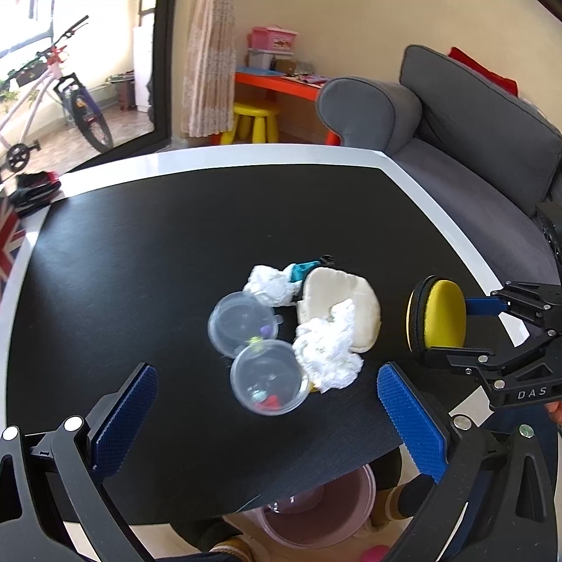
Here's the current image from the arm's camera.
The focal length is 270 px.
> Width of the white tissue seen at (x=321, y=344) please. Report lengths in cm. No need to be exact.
4
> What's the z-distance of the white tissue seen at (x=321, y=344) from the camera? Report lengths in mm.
192
